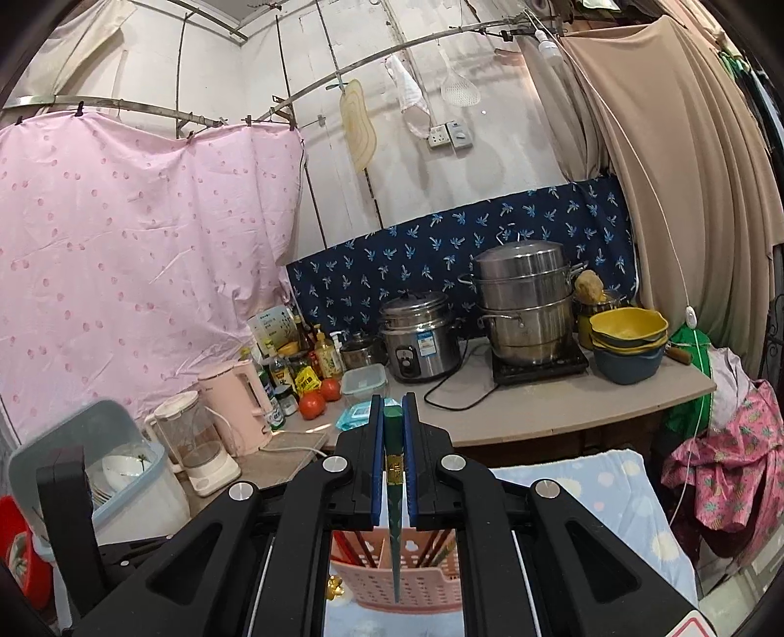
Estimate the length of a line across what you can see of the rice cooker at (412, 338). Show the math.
True size ~ 22.2 cm
Endpoints: (386, 346), (453, 326)
Size in pixels = sqrt((453 - 386)**2 + (346 - 326)**2) = 70 px
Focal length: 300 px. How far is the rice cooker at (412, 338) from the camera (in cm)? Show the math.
Distance from the camera = focal length * true size / size in pixels = 300 * 22.2 / 70 = 95.1 cm
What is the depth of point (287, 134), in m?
1.105
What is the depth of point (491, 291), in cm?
78.2
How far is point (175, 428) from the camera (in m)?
0.668
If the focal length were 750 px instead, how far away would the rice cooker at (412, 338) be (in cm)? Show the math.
Distance from the camera = focal length * true size / size in pixels = 750 * 22.2 / 70 = 237.9 cm
